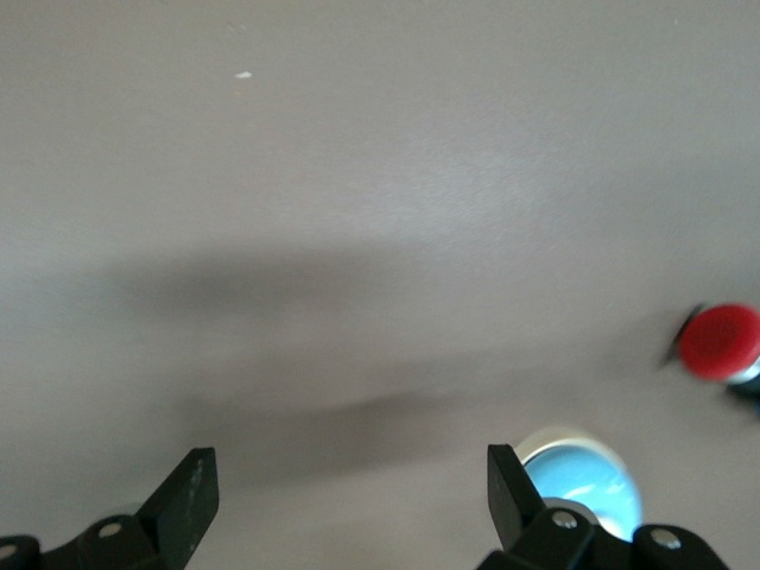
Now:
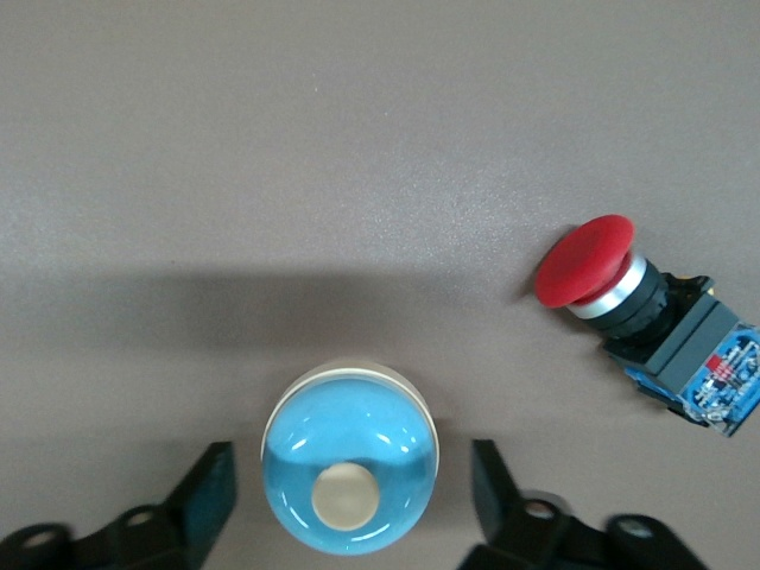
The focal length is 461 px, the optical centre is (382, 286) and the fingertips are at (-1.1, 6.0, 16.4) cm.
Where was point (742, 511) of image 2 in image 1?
out of view
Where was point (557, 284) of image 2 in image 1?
[710, 361]
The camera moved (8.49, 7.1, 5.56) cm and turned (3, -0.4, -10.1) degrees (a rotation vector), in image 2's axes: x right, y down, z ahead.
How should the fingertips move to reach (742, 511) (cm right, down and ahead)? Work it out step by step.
Match in image 1: out of view, so can't triangulate
Depth by eye: about 17.7 cm
Right of the camera: about 14.0 cm
Down from the camera: about 8.7 cm
From the fingertips = (right, down, depth) - fingertips = (14.0, 8.7, 17.7) - (-1.1, 6.0, 16.4) = (15.1, 2.7, 1.3) cm
Between the fingers? no
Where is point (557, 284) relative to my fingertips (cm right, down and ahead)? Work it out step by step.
Match in image 1: (710, 361)
Lens distortion: small
Without the rotation = (710, 361) rotated by (-3, 0.4, 10.1) degrees = (699, 444)
Disparity in y = 444 - 284 = 160 px
Pixels from centre = 444 - 286 = 158 px
Depth = (focal length * move down - pixels from centre * move ahead) / disparity = (461 * 7.1 - 158 * 5.56) / 160 = (3273.1 - 878.48) / 160 = 2394.62 / 160 = 15.0 cm
Right of the camera = (x - centre x) * depth / focal length = (557 - 382) * 15.0 / 461 = 5.7 cm
Down from the camera = (y - centre y) * depth / focal length = (284 - 286) * 15.0 / 461 = -0.1 cm
From the fingertips = (right, down, depth) - fingertips = (5.7, -0.1, 15.0) - (-1.1, 6.0, 16.4) = (6.8, -6.1, -1.4) cm
Between the fingers? no
